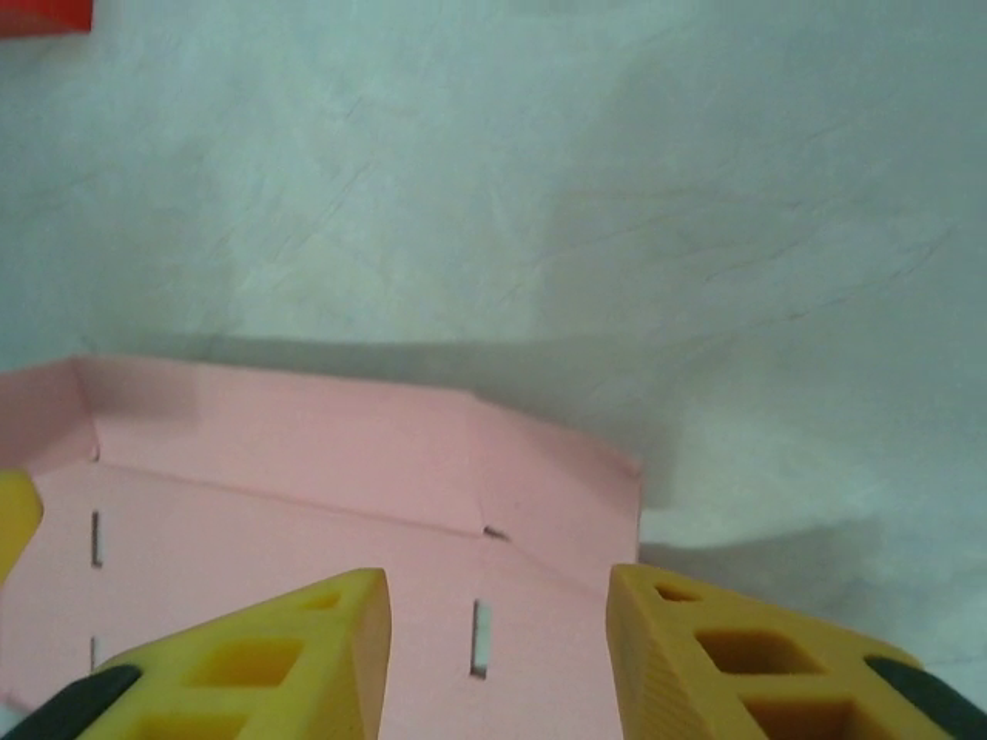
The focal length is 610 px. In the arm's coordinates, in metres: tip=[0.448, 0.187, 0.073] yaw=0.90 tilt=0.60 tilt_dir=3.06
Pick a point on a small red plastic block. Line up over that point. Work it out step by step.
Small red plastic block: pixel (36, 23)
Where the gripper would land: (572, 529)
Gap right in the image ≈ -0.186 m
Gap up in the image ≈ 0.161 m
Image right, in the arm's axes = (cos(yaw), sin(yaw)) = (cos(0.90), sin(0.90)) = (0.622, 0.783)
Image up, in the arm's axes = (-sin(yaw), cos(yaw)) = (-0.783, 0.622)
Move = gap right * image right + gap up * image up = -0.186 * (0.622, 0.783) + 0.161 * (-0.783, 0.622) = (-0.242, -0.045) m
New position = tip + move = (0.448, 0.187) + (-0.242, -0.045) = (0.206, 0.142) m
Distance to move = sqrt((-0.242)^2 + (-0.045)^2) = 0.246 m
Already lined up (within 0.02 m)? 0.246 >= 0.02, so no
